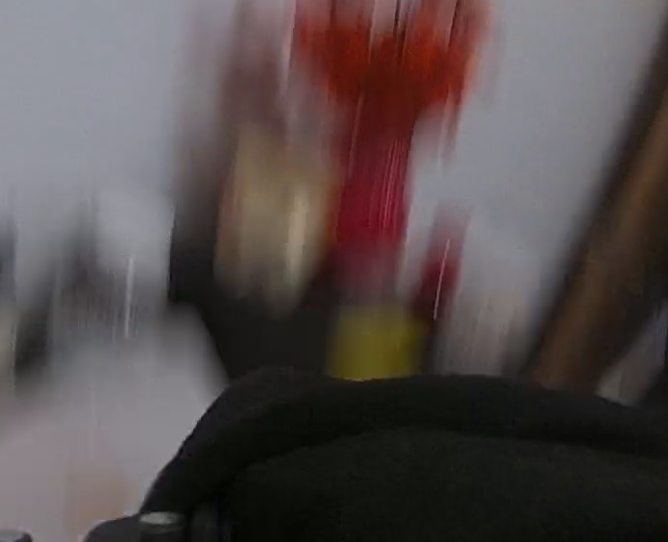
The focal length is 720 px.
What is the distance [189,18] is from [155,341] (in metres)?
0.31

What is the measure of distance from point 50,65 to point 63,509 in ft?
1.16

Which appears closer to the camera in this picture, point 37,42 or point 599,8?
point 37,42

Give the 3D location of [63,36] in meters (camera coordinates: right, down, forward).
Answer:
(-0.218, -0.197, 0.542)

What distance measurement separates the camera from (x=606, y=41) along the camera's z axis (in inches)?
48.80

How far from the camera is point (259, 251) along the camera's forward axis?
689mm

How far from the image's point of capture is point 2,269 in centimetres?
58.6

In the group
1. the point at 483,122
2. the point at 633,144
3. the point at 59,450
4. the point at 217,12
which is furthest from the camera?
the point at 633,144

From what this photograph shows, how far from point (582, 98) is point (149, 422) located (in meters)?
1.02

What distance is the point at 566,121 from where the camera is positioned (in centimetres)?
126.0

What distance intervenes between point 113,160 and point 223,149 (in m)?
0.13

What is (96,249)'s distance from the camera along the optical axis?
0.64 metres

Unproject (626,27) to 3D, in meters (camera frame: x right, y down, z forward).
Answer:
(0.576, -0.478, 1.269)

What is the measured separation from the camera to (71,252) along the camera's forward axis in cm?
64.1

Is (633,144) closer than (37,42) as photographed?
No

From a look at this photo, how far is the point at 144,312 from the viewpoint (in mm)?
658

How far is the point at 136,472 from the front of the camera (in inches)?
20.70
